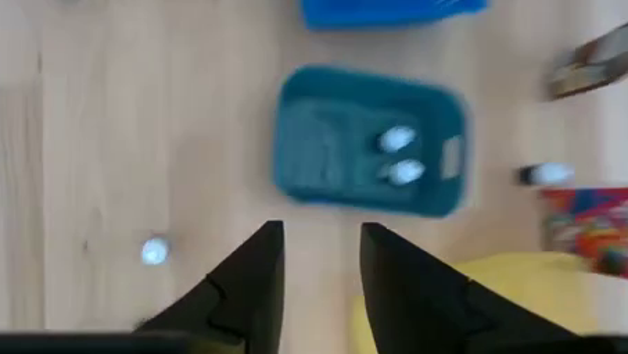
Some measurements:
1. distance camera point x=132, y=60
35.2 centimetres
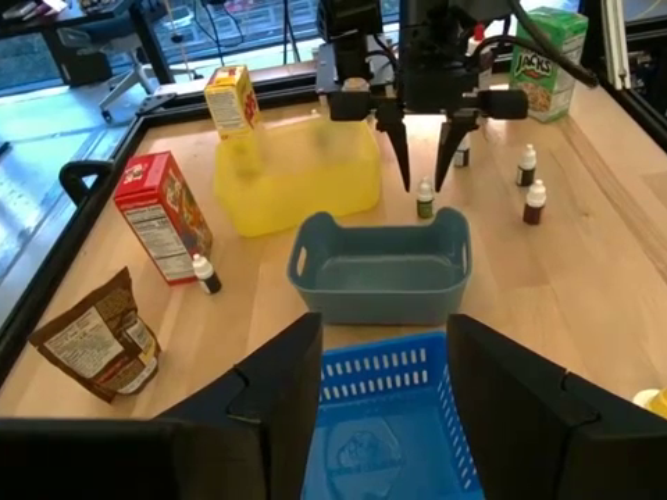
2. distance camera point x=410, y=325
39.9 centimetres
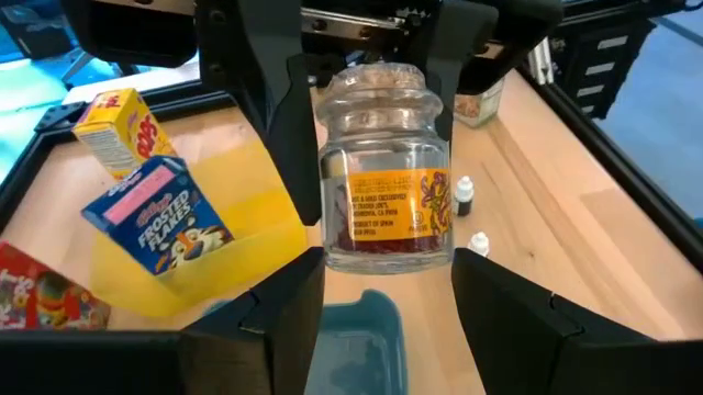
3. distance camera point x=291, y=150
10.6 centimetres
